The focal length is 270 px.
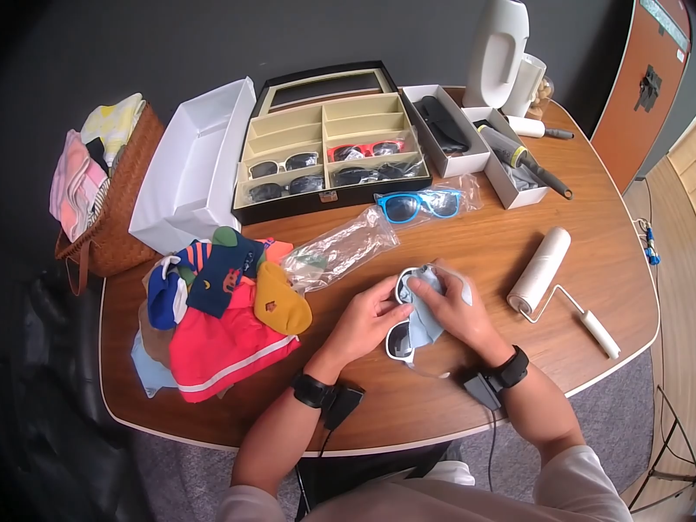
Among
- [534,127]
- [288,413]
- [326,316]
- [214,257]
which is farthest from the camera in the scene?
[534,127]

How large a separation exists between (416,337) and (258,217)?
0.333 meters

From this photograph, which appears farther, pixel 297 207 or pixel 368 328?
pixel 297 207

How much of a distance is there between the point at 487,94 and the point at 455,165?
22.7 cm

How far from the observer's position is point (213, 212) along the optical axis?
0.372 meters

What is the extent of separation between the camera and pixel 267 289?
1.203 ft

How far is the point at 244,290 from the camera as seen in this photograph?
1.180ft

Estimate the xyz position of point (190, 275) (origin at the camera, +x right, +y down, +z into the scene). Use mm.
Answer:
(-229, 20, 341)

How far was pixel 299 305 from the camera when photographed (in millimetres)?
386

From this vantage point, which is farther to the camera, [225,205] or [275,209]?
[275,209]

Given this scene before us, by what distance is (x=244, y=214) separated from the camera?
1.497ft

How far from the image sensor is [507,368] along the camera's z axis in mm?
264

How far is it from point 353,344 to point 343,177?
0.278 metres

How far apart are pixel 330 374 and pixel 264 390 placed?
5.91 inches

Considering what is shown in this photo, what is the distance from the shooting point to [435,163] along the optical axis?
1.527 feet

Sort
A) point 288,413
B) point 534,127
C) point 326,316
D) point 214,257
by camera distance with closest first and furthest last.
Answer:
point 288,413, point 214,257, point 326,316, point 534,127

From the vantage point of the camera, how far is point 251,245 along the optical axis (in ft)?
1.184

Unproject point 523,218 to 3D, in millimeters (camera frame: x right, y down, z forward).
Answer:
(315, -78, 406)

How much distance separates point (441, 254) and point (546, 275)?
17.4 centimetres

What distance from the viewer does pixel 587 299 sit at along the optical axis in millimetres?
338

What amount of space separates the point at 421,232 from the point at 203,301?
0.344 metres

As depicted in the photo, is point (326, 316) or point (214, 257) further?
point (326, 316)

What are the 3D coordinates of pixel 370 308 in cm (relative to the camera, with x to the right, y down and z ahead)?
(2.7, 5.8, 32.5)
